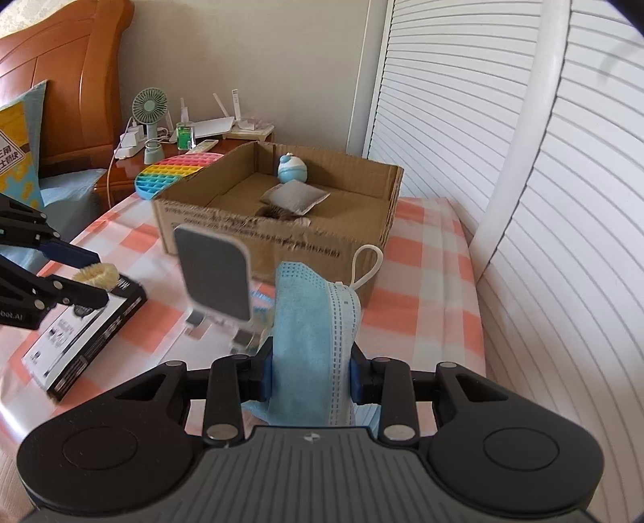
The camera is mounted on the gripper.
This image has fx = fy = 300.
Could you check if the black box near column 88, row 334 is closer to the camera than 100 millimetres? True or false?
False

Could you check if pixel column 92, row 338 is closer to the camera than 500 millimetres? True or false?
True

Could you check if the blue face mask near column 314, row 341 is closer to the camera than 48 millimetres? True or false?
False

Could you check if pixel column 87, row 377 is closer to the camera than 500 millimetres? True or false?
True

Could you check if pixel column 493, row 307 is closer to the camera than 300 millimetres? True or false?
False

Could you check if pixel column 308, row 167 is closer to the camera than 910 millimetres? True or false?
True

